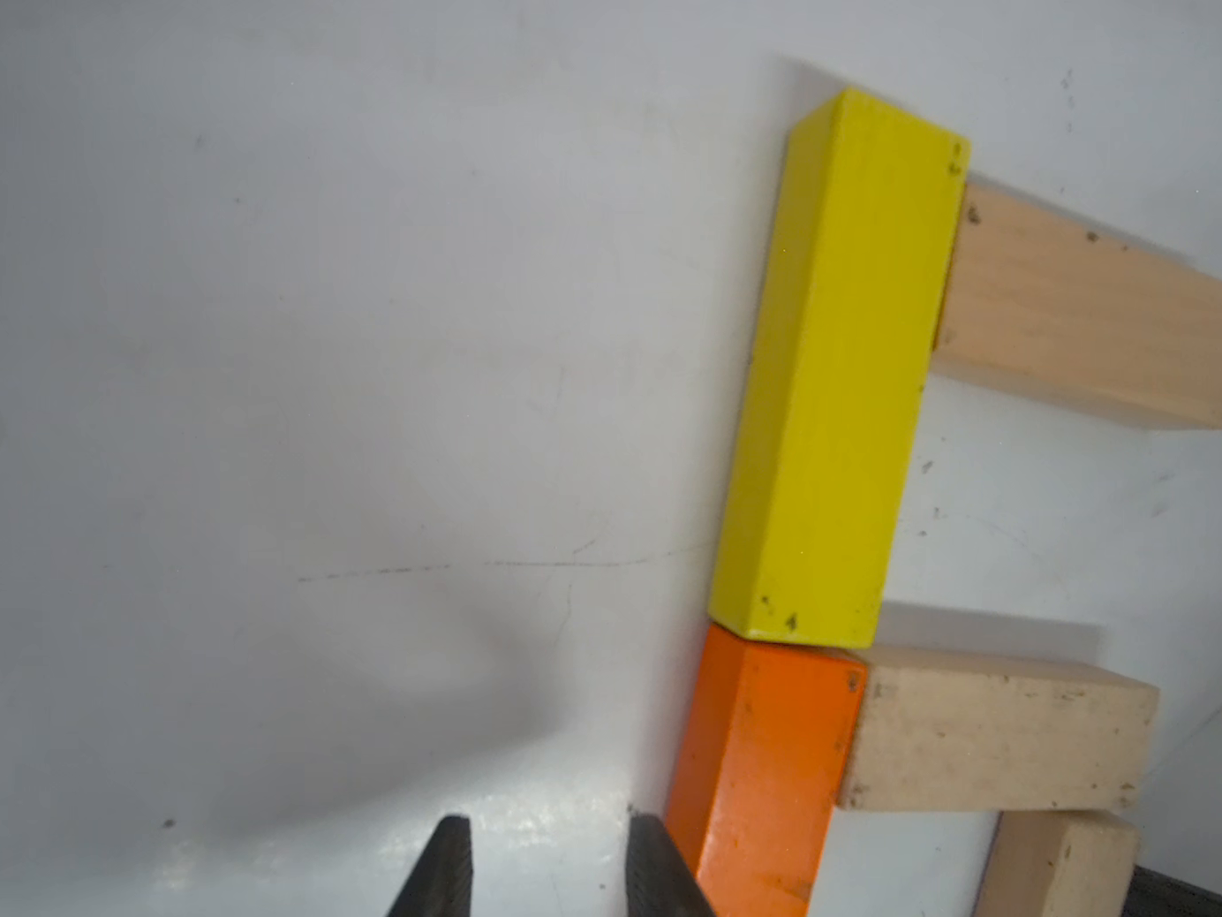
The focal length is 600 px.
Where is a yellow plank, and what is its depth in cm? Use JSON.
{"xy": [840, 367], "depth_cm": 10.3}
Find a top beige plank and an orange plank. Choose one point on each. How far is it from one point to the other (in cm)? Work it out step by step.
Top beige plank: at (1087, 312), depth ≈ 11.8 cm
Orange plank: at (756, 780), depth ≈ 11.1 cm
Offset across the image ≈ 10.8 cm
Depth offset = 11.8 − 11.1 = 0.7 cm
Distance = √(offset across the image² + depth offset²) = √(10.8² + 0.7²) = 10.8 cm
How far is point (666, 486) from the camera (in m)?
0.112
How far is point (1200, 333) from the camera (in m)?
0.127
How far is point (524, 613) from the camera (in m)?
0.108
